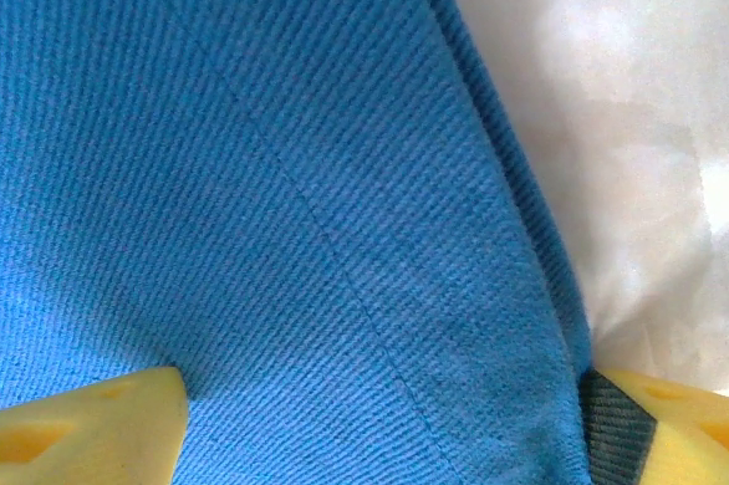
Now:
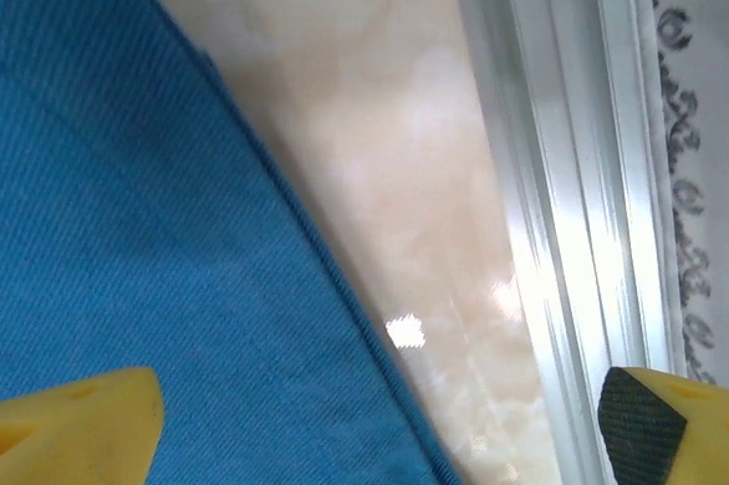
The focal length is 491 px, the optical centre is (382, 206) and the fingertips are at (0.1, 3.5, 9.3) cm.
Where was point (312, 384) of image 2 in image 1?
[405, 275]
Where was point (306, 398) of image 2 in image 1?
[391, 301]
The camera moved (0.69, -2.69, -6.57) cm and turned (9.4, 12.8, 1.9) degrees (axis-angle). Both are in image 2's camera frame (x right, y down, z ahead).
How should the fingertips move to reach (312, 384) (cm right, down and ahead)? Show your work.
In image 1: (405, 275)
Lens distortion: small
Without the rotation = (405, 275) rotated by (-9.4, -12.8, -1.9) degrees = (297, 363)
Shift in y = 363 - 384 = -21 px
Pixels from centre = 363 - 206 = 157 px
Depth = (focal length * move down - pixels from centre * move ahead) / shift = (491 * (-2.69) - 157 * (-6.57)) / (-21) = (-1320.79 - (-1031.49)) / (-21) = -289.3 / (-21) = 13.8 cm
Right of the camera = (x - centre x) * depth / focal length = (312 - 382) * 13.8 / 491 = -2.0 cm
Down from the camera = (y - centre y) * depth / focal length = (384 - 206) * 13.8 / 491 = 5.0 cm
Offset = (right, down, depth) - fingertips = (-2.0, 5.0, 13.8) - (0.1, 3.5, 9.3) = (-2.1, 1.5, 4.5) cm
If I closed now, would that point be between the fingertips? no
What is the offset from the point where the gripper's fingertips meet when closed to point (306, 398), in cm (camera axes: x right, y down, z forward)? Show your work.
In image 1: (391, 301)
Lens distortion: small
Without the rotation = (391, 301) rotated by (-9.4, -12.8, -1.9) degrees = (282, 393)
Shift in x = 282 - 306 = -24 px
Pixels from centre = 282 - 382 = -100 px
Depth = (focal length * move right - pixels from centre * move ahead) / shift = (491 * 0.69 - (-100) * (-6.57)) / (-24) = (338.79 - 657) / (-24) = -318.21 / (-24) = 13.3 cm
Right of the camera = (x - centre x) * depth / focal length = (306 - 382) * 13.3 / 491 = -2.1 cm
Down from the camera = (y - centre y) * depth / focal length = (398 - 206) * 13.3 / 491 = 5.2 cm
Offset = (right, down, depth) - fingertips = (-2.1, 5.2, 13.3) - (0.1, 3.5, 9.3) = (-2.2, 1.7, 4.0) cm
If I closed now, would that point be between the fingertips? no
